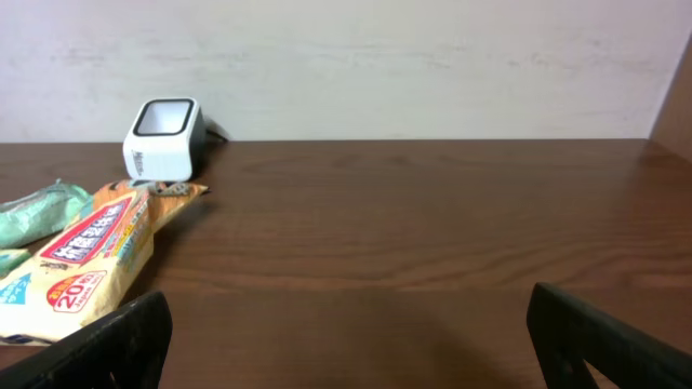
1. How far ahead of your fingertips is the white barcode scanner at (164,139), counting only the way the gripper faces?
A: 287.6 cm
B: 145.7 cm
C: 37.4 cm
D: 73.8 cm
C
2. In this image, is the green packet at (37,215) less than 65 cm from the tips of the fingers?
A: No
B: Yes
B
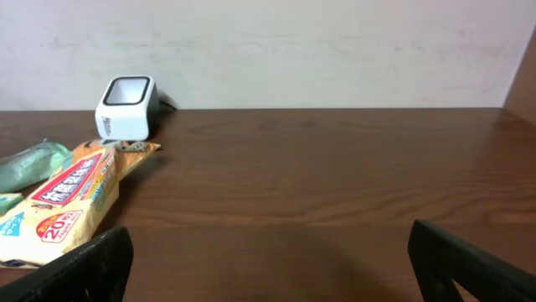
3. How far ahead of your fingertips is the green packet at (27,168), counting only the way the gripper faces?
A: 25.2 cm
B: 98.9 cm
C: 49.9 cm
A
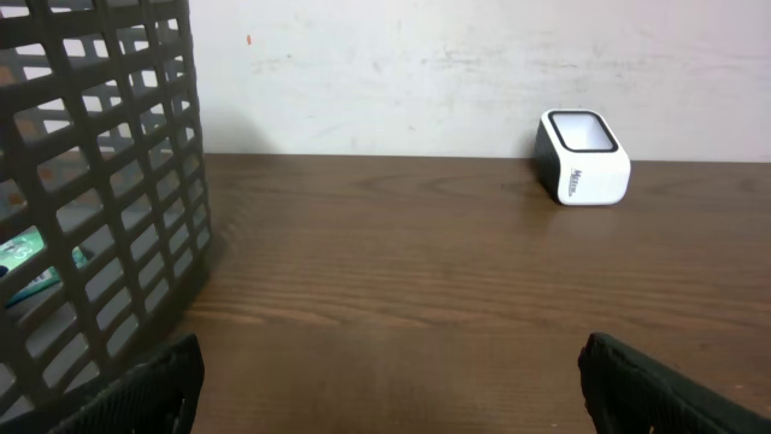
4. How far ahead of your fingertips is the basket at (103,180), counting only the way the gripper faces?
A: 2.9 cm
B: 5.8 cm
C: 1.4 cm
D: 11.7 cm
D
